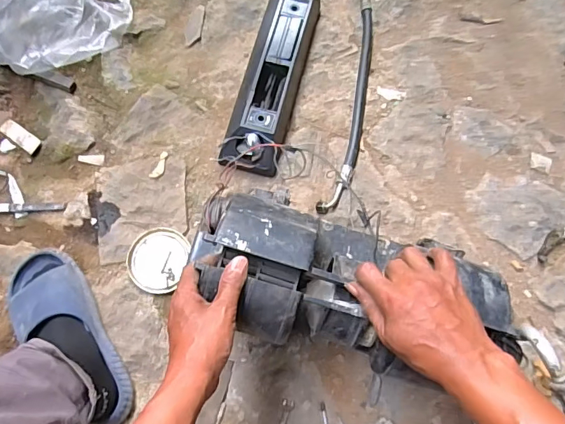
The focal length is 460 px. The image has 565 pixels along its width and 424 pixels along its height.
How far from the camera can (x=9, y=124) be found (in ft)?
2.679

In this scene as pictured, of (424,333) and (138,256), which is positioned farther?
(138,256)

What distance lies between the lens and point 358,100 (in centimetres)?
88.0

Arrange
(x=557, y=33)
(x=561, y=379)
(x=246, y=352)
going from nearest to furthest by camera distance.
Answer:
(x=561, y=379)
(x=246, y=352)
(x=557, y=33)

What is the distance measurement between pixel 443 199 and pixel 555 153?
0.827ft

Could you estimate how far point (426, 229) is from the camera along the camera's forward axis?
830 millimetres

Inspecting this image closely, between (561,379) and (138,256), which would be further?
(138,256)

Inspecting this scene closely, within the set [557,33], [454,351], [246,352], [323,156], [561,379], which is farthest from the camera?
[557,33]

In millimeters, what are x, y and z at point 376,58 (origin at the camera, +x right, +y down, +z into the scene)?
(187, -308, 944)

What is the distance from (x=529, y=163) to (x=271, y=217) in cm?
62.3

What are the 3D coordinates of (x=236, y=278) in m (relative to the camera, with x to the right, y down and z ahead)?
(-0.046, 0.066, 0.454)

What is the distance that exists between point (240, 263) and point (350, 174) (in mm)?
409

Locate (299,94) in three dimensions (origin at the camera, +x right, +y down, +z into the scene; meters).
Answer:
(0.032, -0.225, 0.893)

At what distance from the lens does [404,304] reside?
42.1cm

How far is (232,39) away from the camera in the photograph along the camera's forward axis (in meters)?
0.911

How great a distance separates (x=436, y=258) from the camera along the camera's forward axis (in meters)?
0.467

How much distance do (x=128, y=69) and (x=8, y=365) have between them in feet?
1.840

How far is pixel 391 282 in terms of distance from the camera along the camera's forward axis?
438mm

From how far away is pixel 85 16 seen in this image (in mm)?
835

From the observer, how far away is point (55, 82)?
0.835 m

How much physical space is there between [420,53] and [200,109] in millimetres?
459

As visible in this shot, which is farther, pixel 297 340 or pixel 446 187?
pixel 446 187

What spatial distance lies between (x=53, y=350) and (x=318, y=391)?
1.279ft
